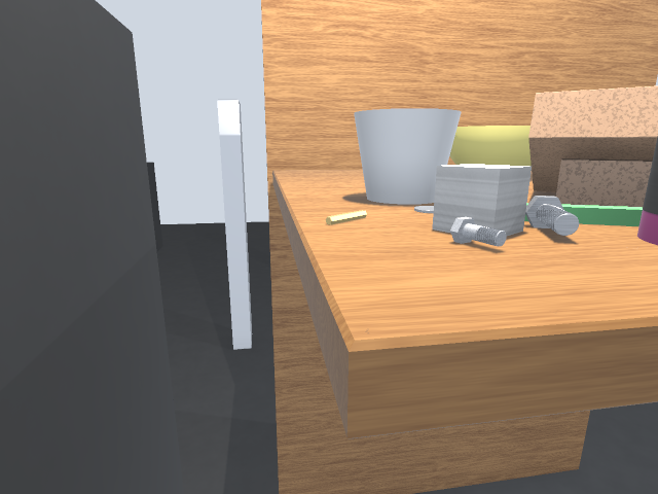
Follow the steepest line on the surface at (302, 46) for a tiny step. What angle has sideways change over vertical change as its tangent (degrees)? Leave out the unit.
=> 0
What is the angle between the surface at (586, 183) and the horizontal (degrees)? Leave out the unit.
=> 90
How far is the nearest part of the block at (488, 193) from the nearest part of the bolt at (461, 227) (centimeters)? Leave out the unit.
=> 0.7
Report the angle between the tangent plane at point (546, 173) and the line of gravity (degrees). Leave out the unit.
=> 70
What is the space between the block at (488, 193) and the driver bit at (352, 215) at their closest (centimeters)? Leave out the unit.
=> 5.1
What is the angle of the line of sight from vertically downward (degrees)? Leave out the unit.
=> 75
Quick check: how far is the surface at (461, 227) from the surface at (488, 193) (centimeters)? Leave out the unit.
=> 2.5
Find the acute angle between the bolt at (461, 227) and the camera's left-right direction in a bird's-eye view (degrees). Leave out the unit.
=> 59
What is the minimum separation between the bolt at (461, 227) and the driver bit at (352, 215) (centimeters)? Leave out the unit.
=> 7.3
